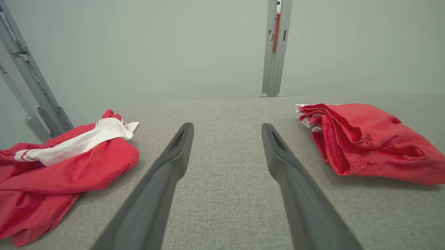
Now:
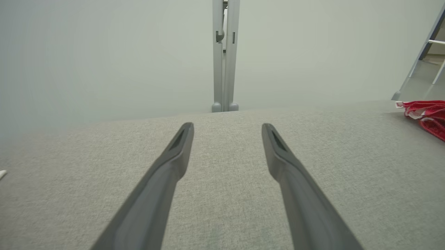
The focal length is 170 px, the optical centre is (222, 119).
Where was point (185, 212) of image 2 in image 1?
[261, 148]
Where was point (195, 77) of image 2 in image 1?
[247, 70]
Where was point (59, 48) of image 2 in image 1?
[147, 46]
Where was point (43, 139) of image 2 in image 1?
[151, 107]
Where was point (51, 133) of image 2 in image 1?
[155, 105]
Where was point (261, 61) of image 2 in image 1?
[308, 56]
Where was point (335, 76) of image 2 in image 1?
[384, 71]
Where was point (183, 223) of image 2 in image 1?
[261, 153]
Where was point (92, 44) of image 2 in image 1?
[170, 43]
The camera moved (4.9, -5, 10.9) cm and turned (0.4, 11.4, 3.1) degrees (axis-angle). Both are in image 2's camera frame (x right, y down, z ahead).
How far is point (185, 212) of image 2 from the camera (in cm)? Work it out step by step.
Same point in image 1: (261, 148)
Lens distortion: small
Corrected for the turn = (261, 148) rotated by (-0.4, -11.4, -3.1) degrees = (228, 147)
Parallax in y = 147 − 212 = -65 px
Pixels from centre = 147 − 119 = 28 px
Depth = (focal length × move down − pixels from centre × move ahead) / parallax = (170 × (-5) − 28 × 10.9) / (-65) = (-850 − 305.2) / (-65) = -1155.2 / (-65) = 17.8 cm
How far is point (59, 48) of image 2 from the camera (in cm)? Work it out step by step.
Same point in image 1: (147, 46)
Lens distortion: too large to triangulate
Depth ≈ 48.0 cm
